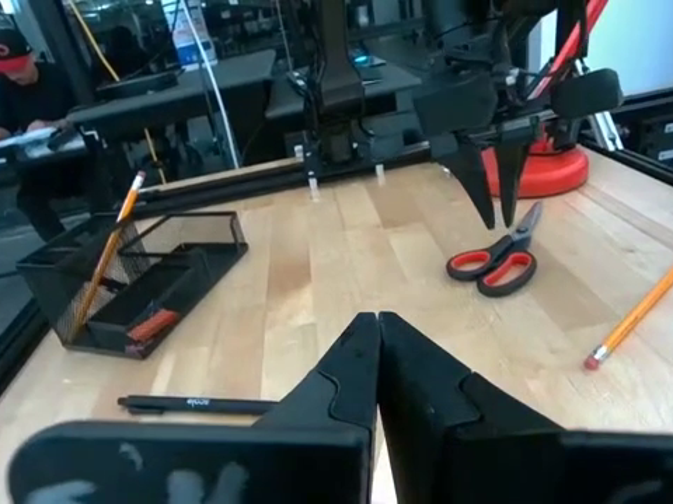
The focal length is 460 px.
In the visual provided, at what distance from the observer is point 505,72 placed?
1.101ft

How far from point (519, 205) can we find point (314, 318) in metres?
0.30

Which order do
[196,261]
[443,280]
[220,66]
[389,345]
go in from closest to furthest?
[389,345] < [443,280] < [196,261] < [220,66]

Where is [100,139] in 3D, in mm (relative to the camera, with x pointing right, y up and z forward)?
(-532, 254, 1000)

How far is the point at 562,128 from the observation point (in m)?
0.59

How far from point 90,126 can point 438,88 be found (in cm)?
91.8

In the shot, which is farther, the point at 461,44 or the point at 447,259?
the point at 447,259

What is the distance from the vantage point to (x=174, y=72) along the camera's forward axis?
106.8 cm

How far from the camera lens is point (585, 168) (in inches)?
22.06

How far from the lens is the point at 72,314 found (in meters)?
0.42

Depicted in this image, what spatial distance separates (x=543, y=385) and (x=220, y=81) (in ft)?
2.99

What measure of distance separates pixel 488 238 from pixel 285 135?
0.67m

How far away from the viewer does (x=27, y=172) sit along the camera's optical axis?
5.707 feet

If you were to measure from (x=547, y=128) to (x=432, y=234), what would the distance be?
0.24 meters

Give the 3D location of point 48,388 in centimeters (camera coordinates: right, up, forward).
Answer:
(-25.5, -12.1, 38.9)

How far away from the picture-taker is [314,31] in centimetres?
61.5

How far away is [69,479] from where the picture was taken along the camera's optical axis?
3.6 centimetres

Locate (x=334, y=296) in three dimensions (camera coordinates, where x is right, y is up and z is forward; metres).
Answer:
(-0.003, -0.043, 0.444)

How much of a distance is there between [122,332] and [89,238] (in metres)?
0.12

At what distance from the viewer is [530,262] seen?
419 millimetres

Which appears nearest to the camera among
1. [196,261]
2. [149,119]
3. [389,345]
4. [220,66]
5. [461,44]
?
[389,345]

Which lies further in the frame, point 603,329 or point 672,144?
point 672,144

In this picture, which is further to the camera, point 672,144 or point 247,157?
point 247,157
